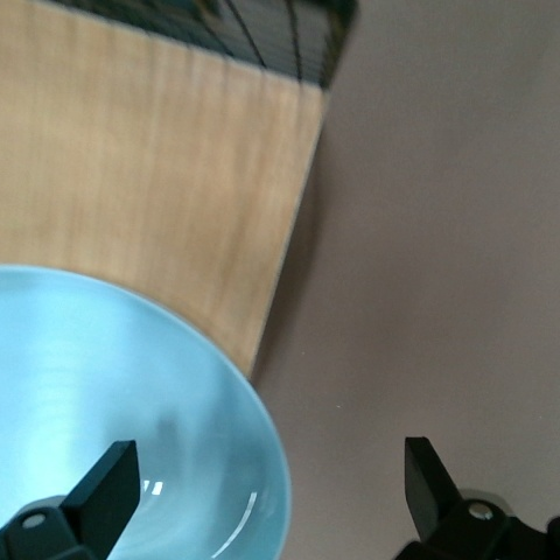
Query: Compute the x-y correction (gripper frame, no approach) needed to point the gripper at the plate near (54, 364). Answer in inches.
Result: 3.3 inches to the left, 1.1 inches up.
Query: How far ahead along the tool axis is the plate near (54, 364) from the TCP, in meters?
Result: Roughly 0.010 meters.
